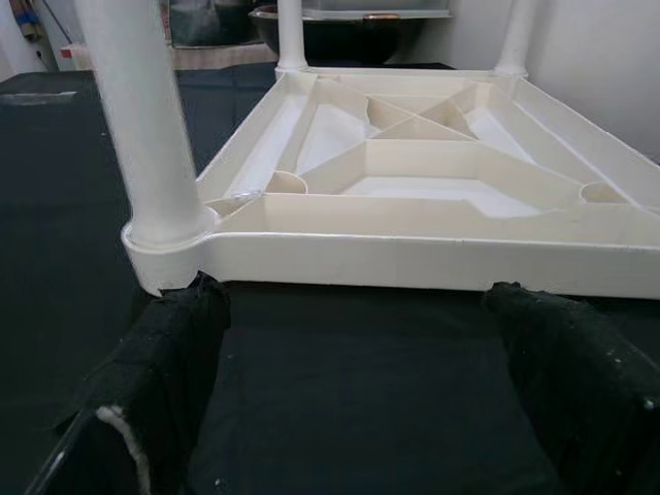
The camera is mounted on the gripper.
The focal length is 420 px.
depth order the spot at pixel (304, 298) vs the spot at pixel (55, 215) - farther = the spot at pixel (55, 215)
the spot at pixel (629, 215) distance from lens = 25 centimeters
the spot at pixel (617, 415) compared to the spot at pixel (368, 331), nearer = the spot at pixel (617, 415)
